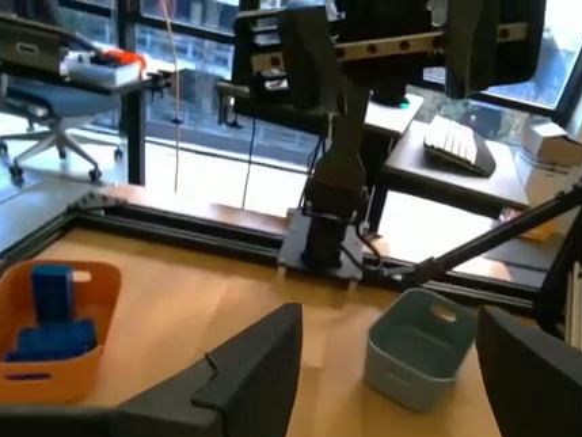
Q: Quick one: depth of the orange tray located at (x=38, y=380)?
A. 52.8 cm
B. 36.3 cm
A: B
Q: Does reaching the orange tray mean moving the hand left or right?
A. right
B. left
A: B
Q: Tell me whether the hand should shift up or down, as the wrist camera sees it, to point at the orange tray.
A. down
B. up
A: A
